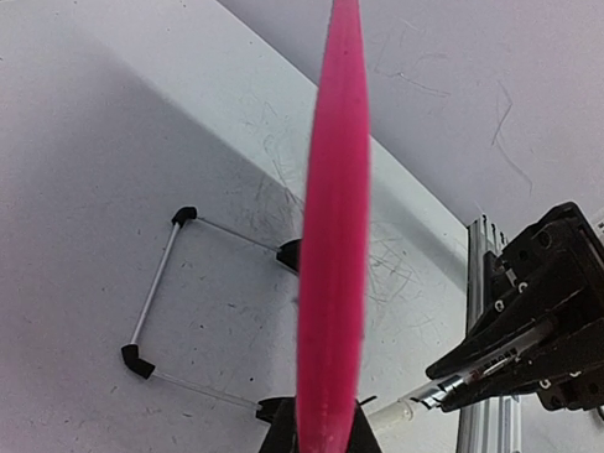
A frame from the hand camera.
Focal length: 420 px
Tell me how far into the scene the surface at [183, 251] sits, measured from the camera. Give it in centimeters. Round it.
Roughly 34 centimeters from the viewpoint.
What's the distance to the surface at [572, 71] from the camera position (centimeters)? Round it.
57 centimeters, roughly.
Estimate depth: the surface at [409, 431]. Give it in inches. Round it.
14 inches, roughly.
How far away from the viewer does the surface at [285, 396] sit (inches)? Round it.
Looks like 12 inches.
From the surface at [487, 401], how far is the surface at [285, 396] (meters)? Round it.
Around 0.28 meters, point to point.
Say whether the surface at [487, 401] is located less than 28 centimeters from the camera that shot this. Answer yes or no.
No
